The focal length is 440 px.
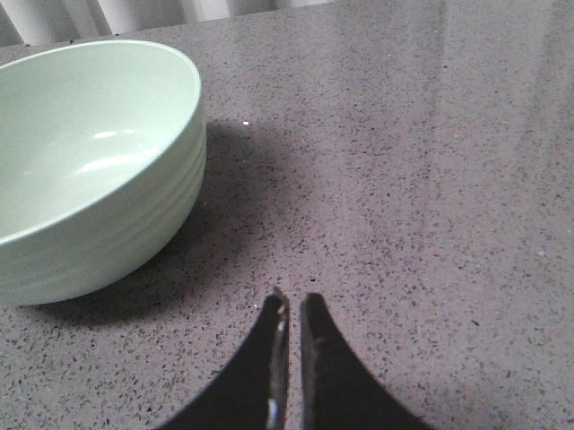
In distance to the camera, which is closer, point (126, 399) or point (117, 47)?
point (126, 399)

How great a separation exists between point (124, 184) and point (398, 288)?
154mm

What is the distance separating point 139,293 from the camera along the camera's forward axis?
0.887ft

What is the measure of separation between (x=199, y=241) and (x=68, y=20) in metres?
0.475

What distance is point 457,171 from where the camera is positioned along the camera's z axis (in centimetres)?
30.7

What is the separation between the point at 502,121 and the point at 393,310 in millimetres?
191

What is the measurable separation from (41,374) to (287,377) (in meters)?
0.203

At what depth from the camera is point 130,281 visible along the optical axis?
0.914ft

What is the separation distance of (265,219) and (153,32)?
0.392 m

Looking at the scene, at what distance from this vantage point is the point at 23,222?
0.308 m

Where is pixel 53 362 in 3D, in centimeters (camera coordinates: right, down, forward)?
(-13.1, 8.6, 24.4)

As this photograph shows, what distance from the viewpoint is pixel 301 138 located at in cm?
36.2

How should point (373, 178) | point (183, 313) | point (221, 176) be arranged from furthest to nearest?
point (221, 176) > point (373, 178) > point (183, 313)

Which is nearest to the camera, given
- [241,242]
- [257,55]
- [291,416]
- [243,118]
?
[291,416]

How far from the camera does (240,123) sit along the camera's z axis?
1.287 ft

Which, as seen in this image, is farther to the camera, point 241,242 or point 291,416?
point 241,242

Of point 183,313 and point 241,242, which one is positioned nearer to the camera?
point 183,313

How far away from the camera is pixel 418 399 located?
204 millimetres

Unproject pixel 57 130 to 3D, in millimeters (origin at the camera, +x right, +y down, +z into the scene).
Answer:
(-176, -57, 335)

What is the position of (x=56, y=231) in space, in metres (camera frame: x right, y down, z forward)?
(-0.099, 0.011, 0.186)

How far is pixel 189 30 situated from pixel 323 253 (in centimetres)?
40.9

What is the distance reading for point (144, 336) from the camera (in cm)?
24.8

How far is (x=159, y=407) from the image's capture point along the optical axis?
0.218 meters
